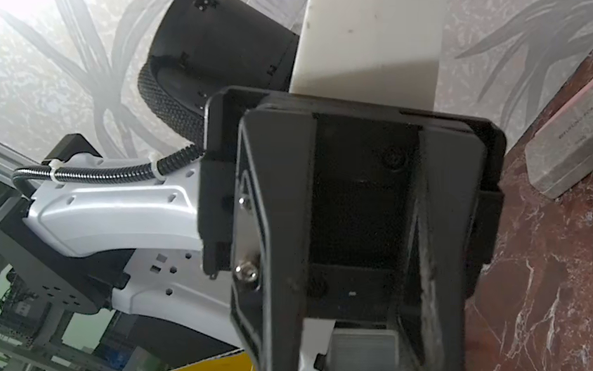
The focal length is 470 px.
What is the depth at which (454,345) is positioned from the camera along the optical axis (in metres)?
0.09

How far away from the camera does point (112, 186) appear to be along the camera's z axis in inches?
14.53

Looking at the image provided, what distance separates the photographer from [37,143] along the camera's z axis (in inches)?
32.80

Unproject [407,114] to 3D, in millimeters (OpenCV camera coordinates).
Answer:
(37, -22, 150)

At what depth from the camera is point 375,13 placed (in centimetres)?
14.1

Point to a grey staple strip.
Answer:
(362, 362)

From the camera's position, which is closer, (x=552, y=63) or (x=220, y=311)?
(x=220, y=311)

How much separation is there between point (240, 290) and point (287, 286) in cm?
5.6

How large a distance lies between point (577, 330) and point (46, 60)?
0.76m

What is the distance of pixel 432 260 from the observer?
0.10 metres

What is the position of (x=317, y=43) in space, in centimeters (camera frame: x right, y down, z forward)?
(0.8, -4.2, 15.1)

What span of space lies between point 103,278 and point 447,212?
38.0 cm

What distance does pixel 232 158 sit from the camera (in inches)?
6.38

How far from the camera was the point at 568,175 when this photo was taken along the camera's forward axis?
45.0 centimetres

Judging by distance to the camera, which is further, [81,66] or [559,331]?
[81,66]

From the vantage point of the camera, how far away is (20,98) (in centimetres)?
80.0

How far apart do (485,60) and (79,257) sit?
21.50 inches

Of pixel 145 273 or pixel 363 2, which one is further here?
pixel 145 273
